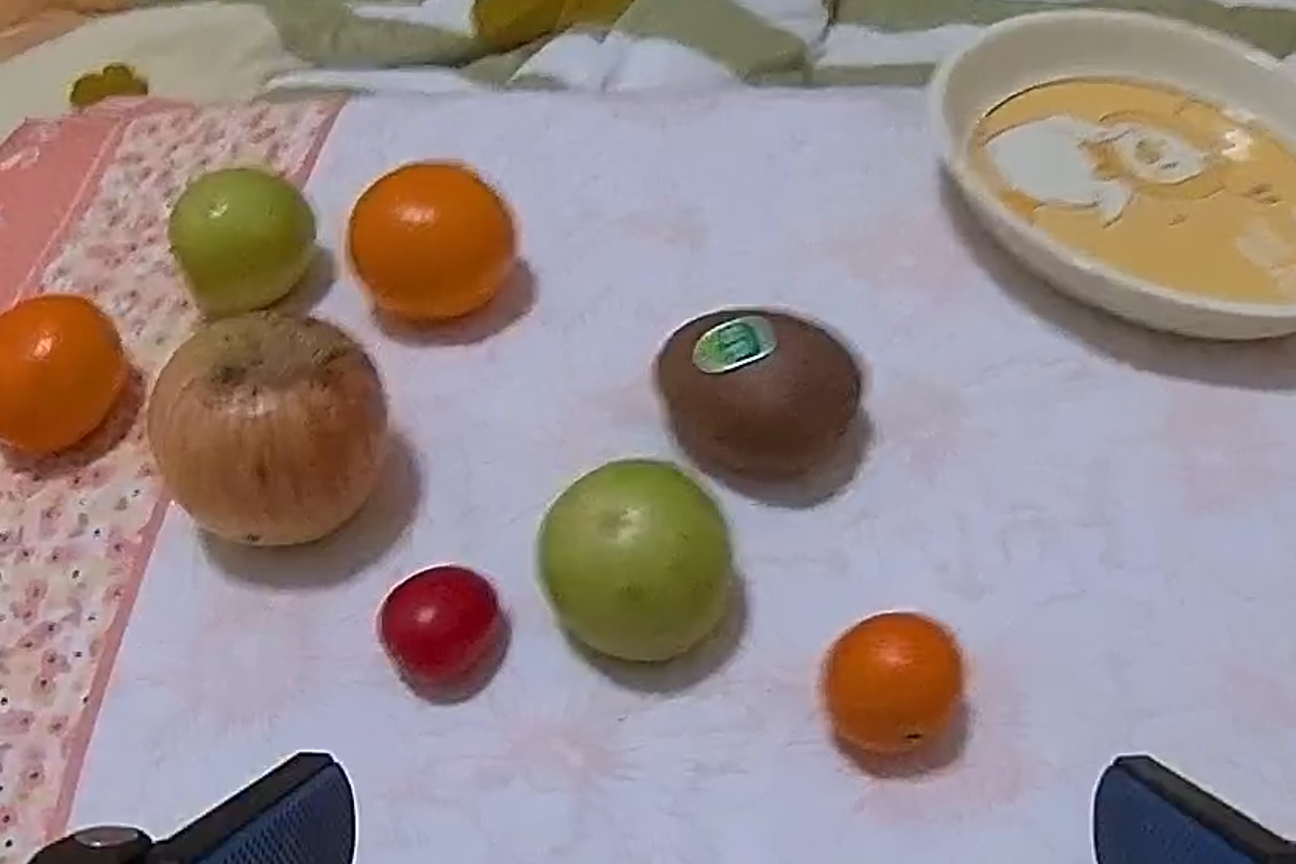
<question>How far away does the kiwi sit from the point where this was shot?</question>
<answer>Around 13.0in.</answer>
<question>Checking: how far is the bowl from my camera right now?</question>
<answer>Its depth is about 18.3in.</answer>
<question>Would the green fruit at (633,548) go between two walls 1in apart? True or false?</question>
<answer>false</answer>
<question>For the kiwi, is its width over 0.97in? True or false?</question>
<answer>true</answer>
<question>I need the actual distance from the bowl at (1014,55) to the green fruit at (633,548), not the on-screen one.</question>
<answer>Just about 12.1in.</answer>
